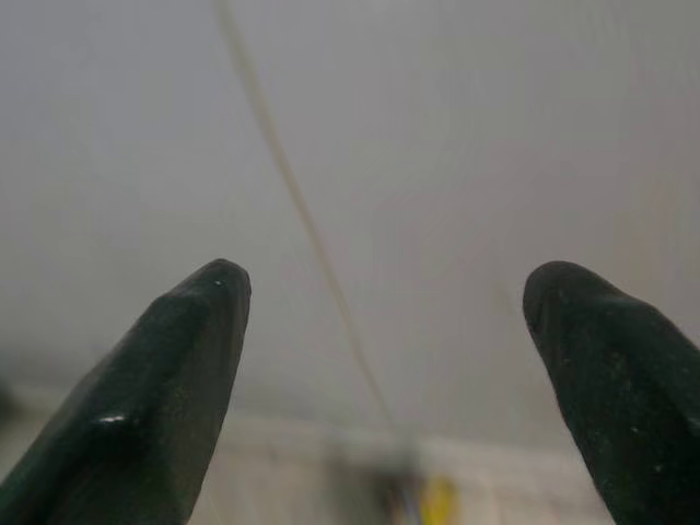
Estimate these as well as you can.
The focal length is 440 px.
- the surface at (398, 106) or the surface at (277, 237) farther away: The surface at (277, 237)
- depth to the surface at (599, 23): 16.7 cm
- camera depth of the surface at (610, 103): 18.8 cm
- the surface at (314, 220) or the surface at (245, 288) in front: The surface at (245, 288)
